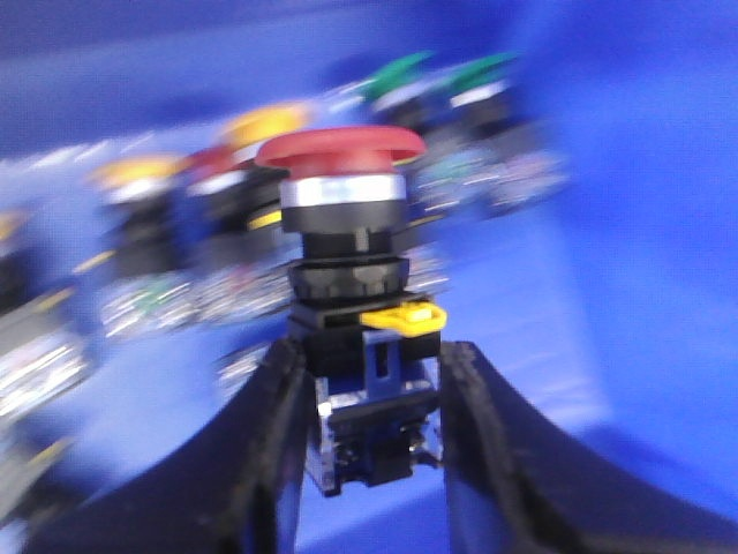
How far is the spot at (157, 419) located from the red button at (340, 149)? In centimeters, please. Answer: About 20.4 cm, straight-line.
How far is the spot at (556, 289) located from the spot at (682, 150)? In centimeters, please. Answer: About 11.7 cm, straight-line.
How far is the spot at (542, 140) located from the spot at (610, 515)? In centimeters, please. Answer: About 26.1 cm, straight-line.
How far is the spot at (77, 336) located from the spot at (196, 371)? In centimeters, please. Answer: About 5.2 cm, straight-line.
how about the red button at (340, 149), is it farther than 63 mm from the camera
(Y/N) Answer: Y.
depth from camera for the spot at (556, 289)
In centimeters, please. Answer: 32.5 cm.
